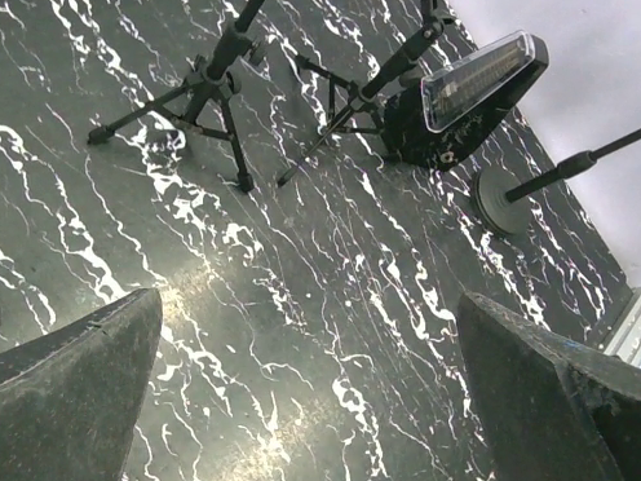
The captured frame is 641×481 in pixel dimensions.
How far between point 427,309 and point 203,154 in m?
0.314

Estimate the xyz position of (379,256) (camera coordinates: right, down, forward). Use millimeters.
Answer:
(69, 19, 598)

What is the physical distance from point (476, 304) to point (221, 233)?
1.306ft

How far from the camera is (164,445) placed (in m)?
0.418

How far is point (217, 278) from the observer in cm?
48.9

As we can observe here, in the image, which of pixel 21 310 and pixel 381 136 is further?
pixel 381 136

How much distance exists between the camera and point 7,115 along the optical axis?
0.440 metres

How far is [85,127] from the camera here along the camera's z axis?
1.548 feet

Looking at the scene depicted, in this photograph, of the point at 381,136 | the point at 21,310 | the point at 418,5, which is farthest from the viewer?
the point at 418,5

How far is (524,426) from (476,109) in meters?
0.536

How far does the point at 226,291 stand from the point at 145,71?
0.804ft

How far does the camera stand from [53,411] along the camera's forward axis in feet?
0.288

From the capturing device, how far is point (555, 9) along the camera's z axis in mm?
777

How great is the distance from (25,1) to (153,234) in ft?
0.855

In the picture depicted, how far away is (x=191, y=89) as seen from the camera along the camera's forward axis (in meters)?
0.448

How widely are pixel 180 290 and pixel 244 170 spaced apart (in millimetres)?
137

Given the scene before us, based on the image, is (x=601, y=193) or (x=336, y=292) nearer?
(x=336, y=292)

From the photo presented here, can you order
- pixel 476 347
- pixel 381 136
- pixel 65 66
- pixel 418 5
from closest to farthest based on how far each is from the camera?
pixel 476 347
pixel 65 66
pixel 381 136
pixel 418 5

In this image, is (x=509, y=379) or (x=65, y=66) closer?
(x=509, y=379)

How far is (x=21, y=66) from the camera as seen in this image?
1.508 feet

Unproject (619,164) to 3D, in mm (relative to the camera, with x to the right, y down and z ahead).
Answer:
(475, -120, 802)

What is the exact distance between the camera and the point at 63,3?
0.502 metres

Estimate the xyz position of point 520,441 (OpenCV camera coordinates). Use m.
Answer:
(0.042, 0.042, 0.105)
